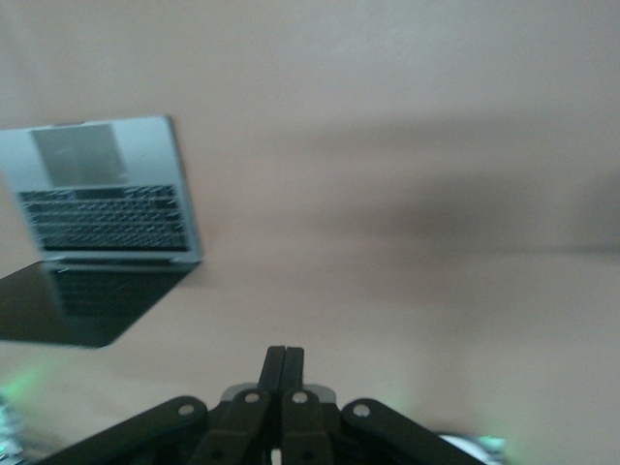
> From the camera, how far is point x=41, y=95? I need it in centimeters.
~50.1 centimeters.
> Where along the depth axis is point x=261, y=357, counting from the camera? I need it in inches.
~24.6 inches.
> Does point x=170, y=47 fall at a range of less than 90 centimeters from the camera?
Yep.
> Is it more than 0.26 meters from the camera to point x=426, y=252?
Yep.
